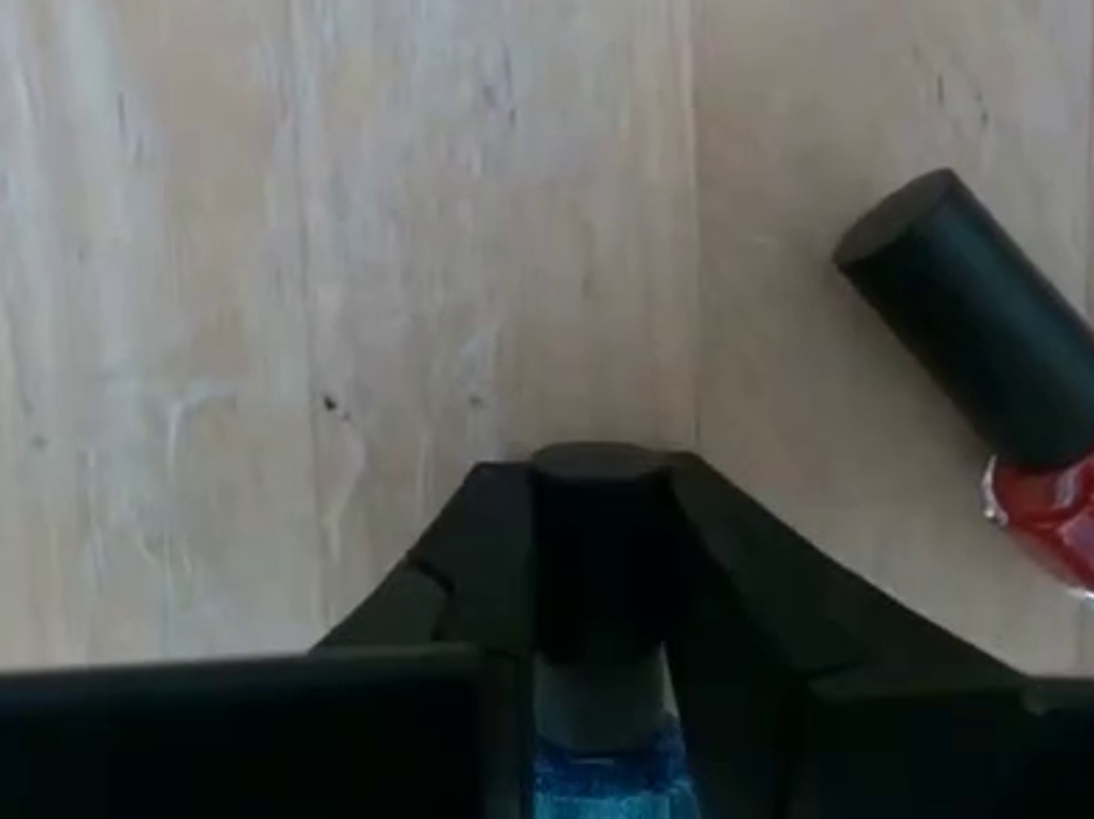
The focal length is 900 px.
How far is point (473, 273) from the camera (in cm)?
9.0
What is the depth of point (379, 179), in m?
0.09
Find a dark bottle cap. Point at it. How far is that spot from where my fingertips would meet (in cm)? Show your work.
Where the fingertips would meet: at (599, 486), depth ~ 11.0 cm
Dark bottle cap: at (1012, 351), depth ~ 8.2 cm
Ahead = object depth - fingertip depth = 8.2 - 11.0 = -2.8 cm
Right of the fingertips ~ 3.6 cm
Down from the fingertips ~ -1.7 cm
Distance = sqrt(ahead**2 + right**2 + down**2) = sqrt((-2.8)**2 + 3.6**2 + (-1.7)**2) = 4.9 cm
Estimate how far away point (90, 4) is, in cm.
8.6
